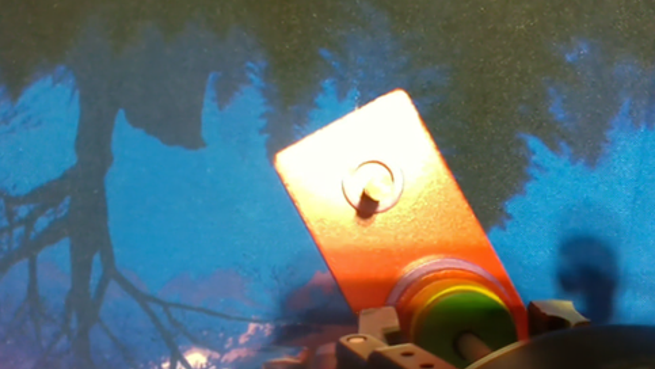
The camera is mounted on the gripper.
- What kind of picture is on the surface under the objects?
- Trees against a blue sky
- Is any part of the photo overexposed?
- Yes, bright light washes out part of the board in the middle to near white.
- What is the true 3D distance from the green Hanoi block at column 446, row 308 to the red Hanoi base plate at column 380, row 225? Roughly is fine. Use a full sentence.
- The real-world distance between the green Hanoi block at column 446, row 308 and the red Hanoi base plate at column 380, row 225 is approximately 49 mm.
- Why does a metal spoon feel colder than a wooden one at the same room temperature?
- Metal conducts heat away from your hand faster than wood does.
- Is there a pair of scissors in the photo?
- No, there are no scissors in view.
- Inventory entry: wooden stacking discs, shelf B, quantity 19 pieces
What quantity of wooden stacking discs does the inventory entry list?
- 19 pieces
